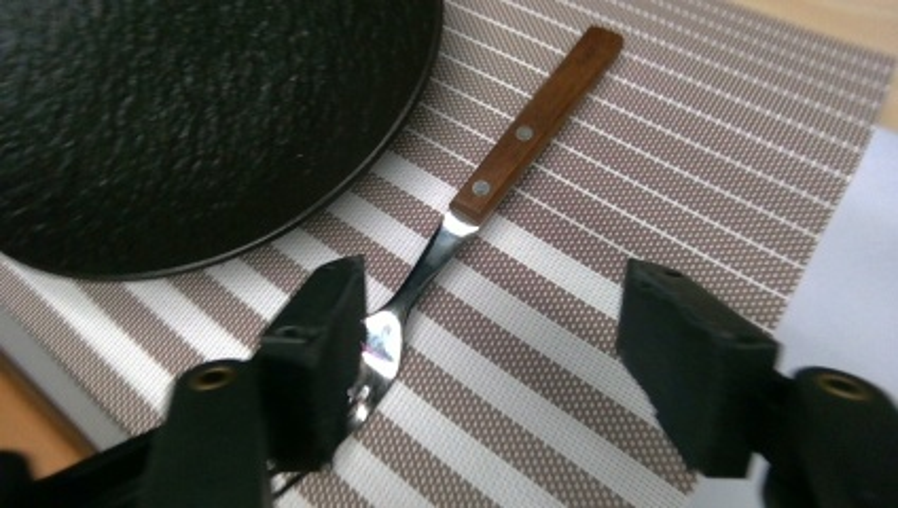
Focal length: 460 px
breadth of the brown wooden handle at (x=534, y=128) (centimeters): 1.5
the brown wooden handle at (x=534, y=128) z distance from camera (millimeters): 168
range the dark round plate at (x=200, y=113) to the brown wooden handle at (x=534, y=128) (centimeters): 13.6
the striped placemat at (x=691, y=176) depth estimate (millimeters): 166
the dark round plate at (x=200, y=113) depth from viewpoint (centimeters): 18.9
